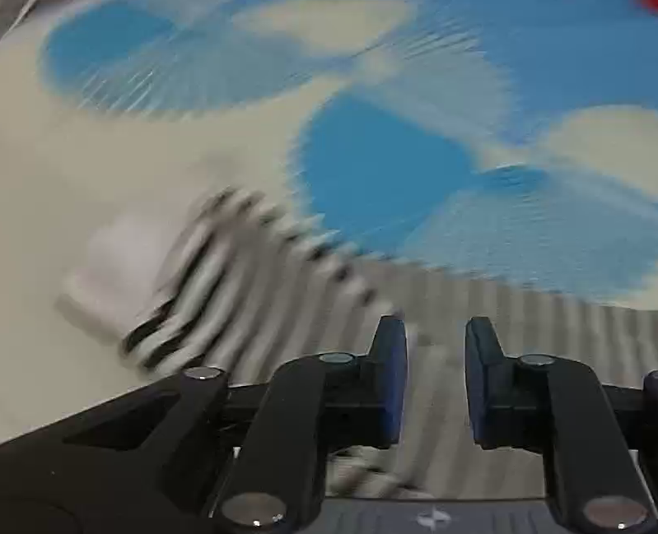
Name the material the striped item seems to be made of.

Soft fabric

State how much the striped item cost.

Can't tell from the photo

The point at column 269, row 109 is how far from the camera? Reply in plain English.

The depth is 18 inches.

Find the distance between the small black-and-white striped garment seen at column 260, row 286 and the camera. Reply in plain English.

Roughly 12 inches from the viewpoint.

Estimate depth: the point at column 266, row 311. Reply in plain English.

Looks like 12 inches.

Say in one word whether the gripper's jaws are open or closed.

Open

